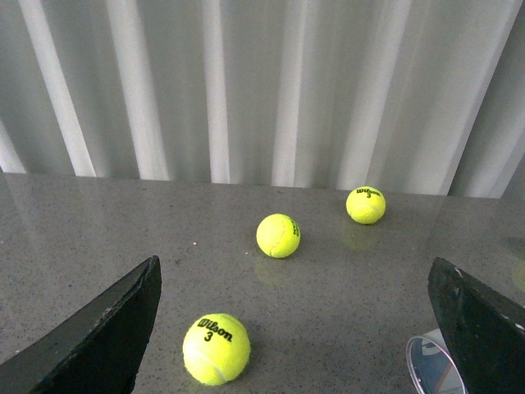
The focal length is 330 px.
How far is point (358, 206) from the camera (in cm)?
58.2
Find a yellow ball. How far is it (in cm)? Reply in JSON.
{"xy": [216, 346], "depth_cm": 31.3}
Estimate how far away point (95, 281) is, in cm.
44.8
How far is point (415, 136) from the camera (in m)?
0.661
